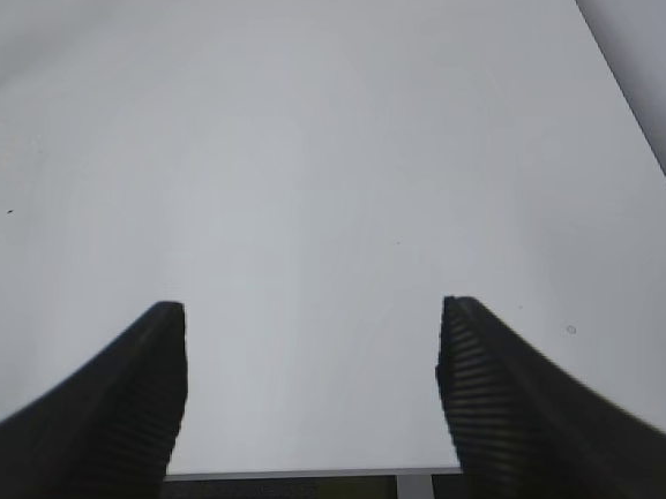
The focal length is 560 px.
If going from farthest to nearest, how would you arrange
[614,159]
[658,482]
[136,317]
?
[614,159], [136,317], [658,482]

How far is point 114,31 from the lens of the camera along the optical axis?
0.535 metres

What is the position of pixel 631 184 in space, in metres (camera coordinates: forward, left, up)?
(0.450, -0.234, 0.051)

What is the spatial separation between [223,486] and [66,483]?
93.0 cm

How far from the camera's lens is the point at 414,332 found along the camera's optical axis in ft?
1.228

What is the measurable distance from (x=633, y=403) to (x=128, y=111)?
432mm

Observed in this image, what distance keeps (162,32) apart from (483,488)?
1.767 ft

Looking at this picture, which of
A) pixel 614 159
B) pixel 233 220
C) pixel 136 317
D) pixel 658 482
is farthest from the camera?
pixel 614 159

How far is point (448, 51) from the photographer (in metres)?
0.536

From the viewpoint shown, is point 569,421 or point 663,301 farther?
point 663,301

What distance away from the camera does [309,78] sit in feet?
1.667

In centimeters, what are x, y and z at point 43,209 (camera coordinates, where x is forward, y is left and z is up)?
(41.8, 21.5, 3.0)

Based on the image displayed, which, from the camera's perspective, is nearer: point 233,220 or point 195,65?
point 233,220

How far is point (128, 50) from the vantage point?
0.522 metres

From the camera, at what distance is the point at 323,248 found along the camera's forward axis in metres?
0.408

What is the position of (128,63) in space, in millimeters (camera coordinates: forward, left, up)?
(511, 187, 170)

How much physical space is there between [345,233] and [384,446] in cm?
15.1

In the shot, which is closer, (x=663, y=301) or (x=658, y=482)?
(x=658, y=482)

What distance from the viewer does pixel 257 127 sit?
0.473 metres

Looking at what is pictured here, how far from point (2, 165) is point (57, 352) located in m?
0.176

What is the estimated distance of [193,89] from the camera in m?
0.496

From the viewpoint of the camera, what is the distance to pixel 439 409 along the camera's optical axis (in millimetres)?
348

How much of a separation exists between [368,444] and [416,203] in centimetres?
18.3
